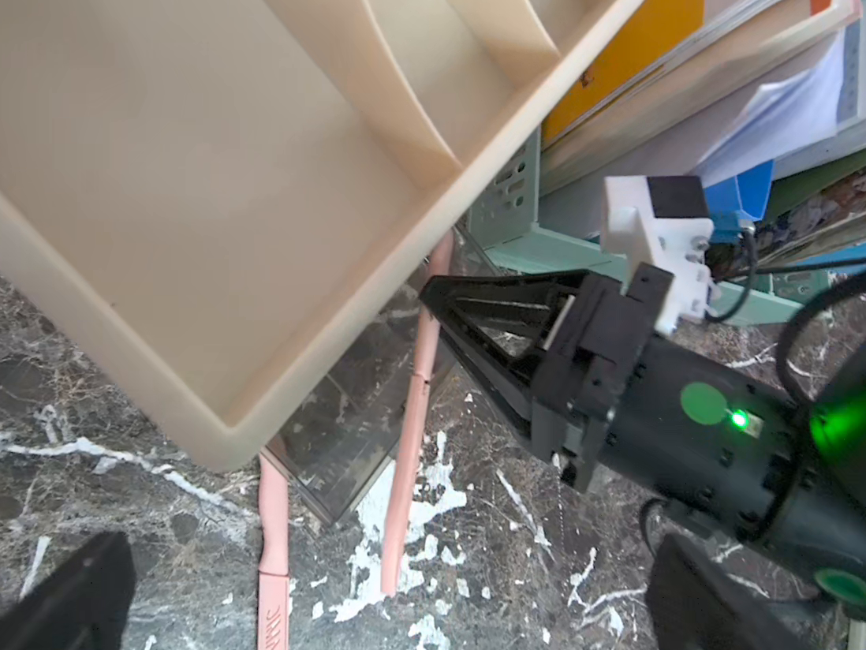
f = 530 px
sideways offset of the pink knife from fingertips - left 76 mm
